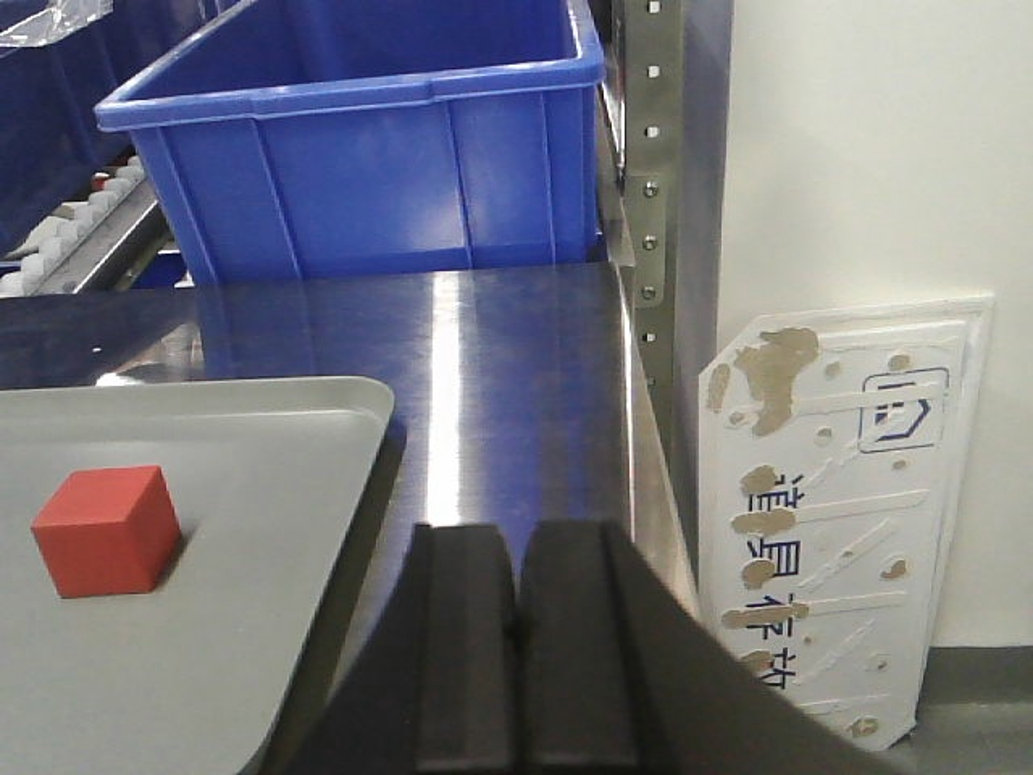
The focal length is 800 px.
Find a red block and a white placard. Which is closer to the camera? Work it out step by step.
Red block: at (107, 527), depth ~ 29.3 cm
White placard: at (832, 509), depth ~ 92.3 cm
Comparison: 29.3 < 92.3
Closer to the camera: red block
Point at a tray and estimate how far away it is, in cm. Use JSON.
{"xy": [244, 469], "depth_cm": 37.7}
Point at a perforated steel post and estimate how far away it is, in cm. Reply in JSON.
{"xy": [649, 180], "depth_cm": 70.3}
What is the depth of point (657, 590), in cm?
9.3
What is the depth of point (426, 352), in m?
0.483
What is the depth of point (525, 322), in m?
0.511
